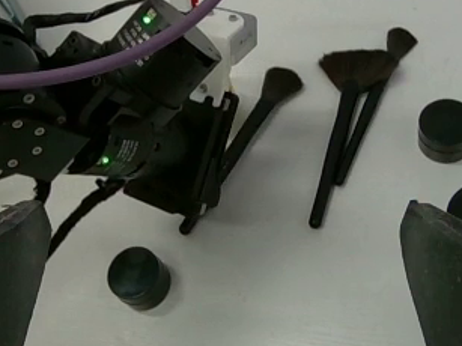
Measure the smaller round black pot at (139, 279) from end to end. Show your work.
Physical size ~ 5.3 cm
Endpoints: (116, 256), (162, 302)
Size in the image = sqrt((162 - 116)**2 + (302 - 256)**2) = 65 px
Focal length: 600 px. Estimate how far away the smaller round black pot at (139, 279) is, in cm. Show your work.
Depth = focal length * physical size / size in the image = 600 * 5.3 / 65 = 48.9 cm
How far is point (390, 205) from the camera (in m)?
0.489
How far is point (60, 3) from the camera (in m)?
0.734
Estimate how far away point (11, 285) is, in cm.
12.5
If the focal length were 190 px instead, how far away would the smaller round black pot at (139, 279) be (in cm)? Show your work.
Depth = focal length * physical size / size in the image = 190 * 5.3 / 65 = 15.5 cm
